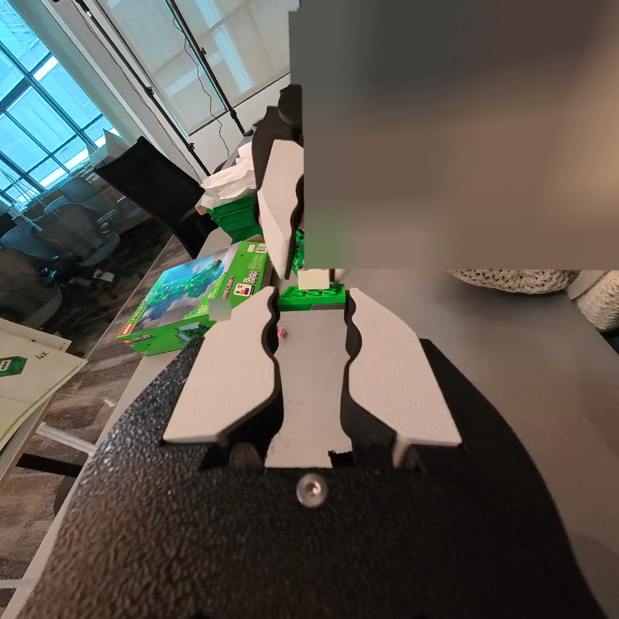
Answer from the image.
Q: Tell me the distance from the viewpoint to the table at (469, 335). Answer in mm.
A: 319 mm
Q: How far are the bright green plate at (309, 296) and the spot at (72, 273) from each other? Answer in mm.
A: 3884 mm
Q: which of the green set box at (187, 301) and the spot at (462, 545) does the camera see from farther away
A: The green set box at (187, 301)
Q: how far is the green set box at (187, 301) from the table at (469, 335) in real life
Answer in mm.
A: 485 mm
